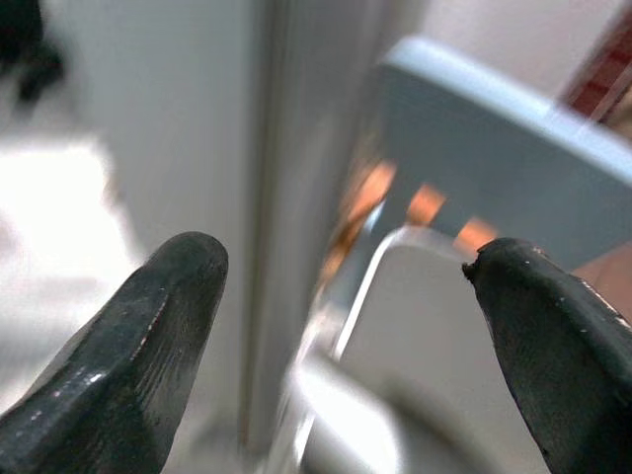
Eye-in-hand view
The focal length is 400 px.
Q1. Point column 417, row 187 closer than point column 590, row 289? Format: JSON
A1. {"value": false}

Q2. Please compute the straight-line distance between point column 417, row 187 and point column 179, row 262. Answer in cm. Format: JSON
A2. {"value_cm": 54.5}

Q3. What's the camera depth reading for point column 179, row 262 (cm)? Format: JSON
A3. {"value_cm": 7.9}

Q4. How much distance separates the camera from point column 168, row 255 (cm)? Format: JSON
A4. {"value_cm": 8.1}

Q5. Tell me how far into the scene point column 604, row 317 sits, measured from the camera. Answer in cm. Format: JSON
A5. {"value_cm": 6.6}

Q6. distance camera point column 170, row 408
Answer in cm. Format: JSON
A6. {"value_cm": 7.2}

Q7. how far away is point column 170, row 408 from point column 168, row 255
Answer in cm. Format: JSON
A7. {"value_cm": 2.9}

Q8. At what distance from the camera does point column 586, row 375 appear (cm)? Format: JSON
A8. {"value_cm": 6.4}

